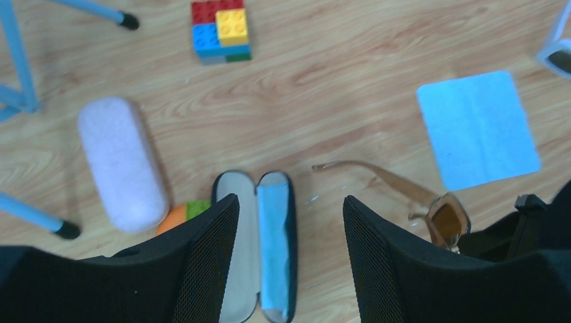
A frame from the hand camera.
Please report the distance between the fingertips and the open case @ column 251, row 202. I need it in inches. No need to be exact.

8 in in a straight line.

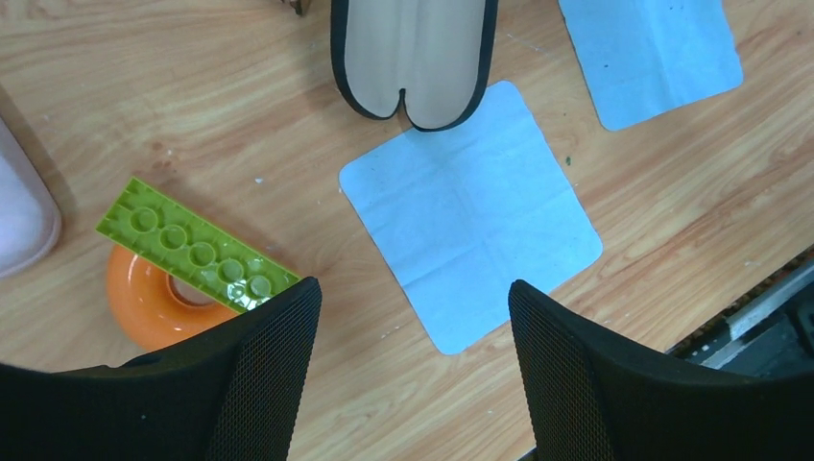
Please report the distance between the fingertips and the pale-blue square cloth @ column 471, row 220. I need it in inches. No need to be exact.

5 in in a straight line.

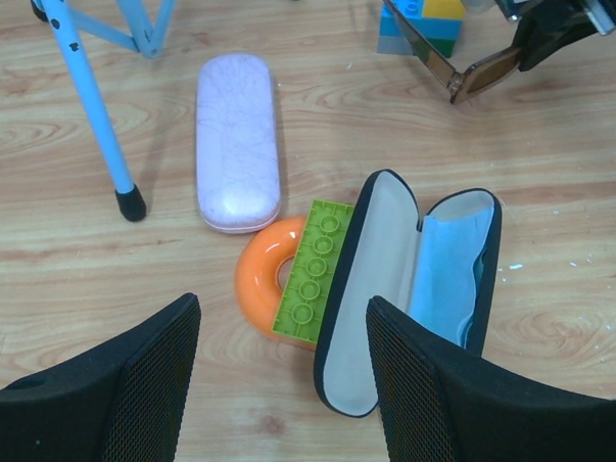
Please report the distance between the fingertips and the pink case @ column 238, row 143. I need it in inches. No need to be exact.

8 in in a straight line.

